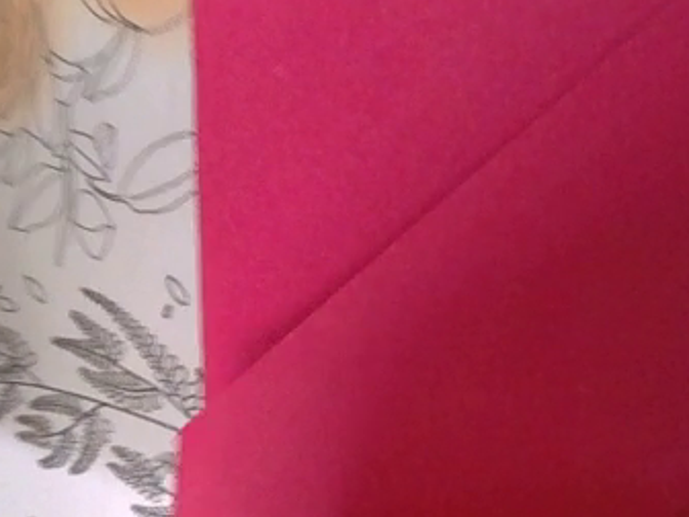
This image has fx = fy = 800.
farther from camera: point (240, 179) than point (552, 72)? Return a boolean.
true

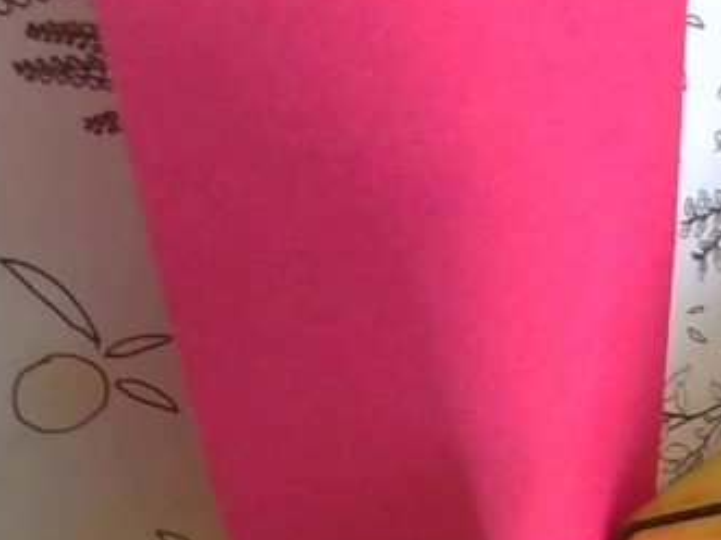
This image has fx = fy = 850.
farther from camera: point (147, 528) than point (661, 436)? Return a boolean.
false

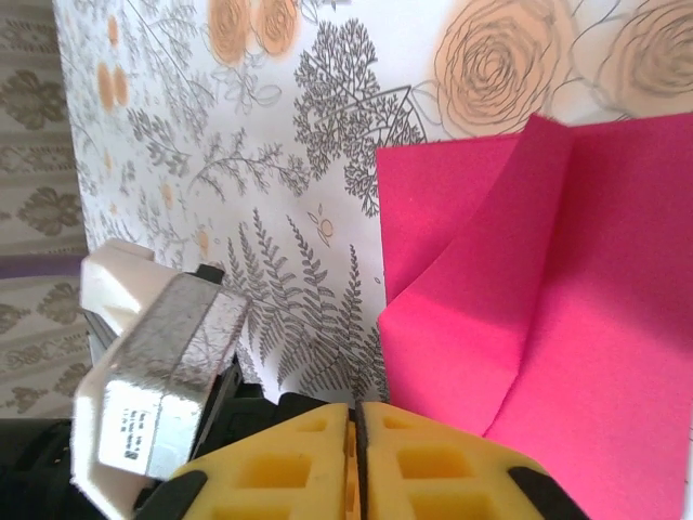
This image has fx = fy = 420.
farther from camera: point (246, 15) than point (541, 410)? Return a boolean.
true

